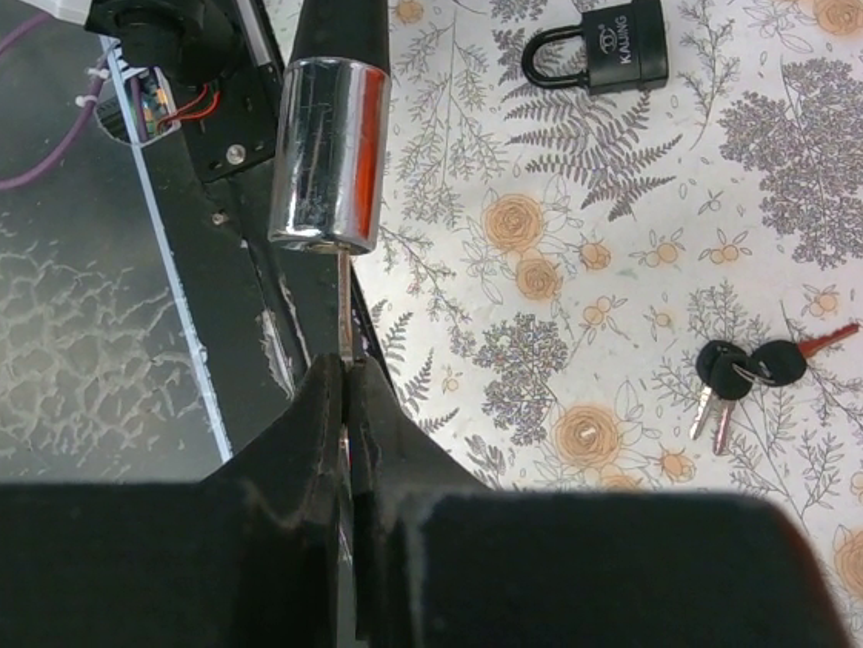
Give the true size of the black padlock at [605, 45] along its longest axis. ~87 mm.
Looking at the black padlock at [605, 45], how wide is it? ~54 mm.
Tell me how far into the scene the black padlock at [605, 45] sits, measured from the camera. ~421 mm.
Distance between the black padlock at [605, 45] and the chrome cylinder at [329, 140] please ~347 mm.
